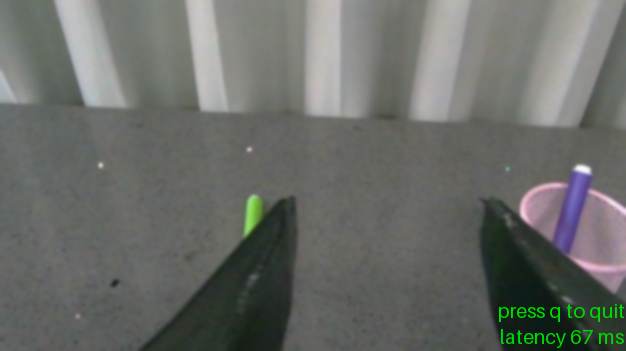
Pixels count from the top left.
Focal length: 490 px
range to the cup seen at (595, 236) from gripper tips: 37.1 cm
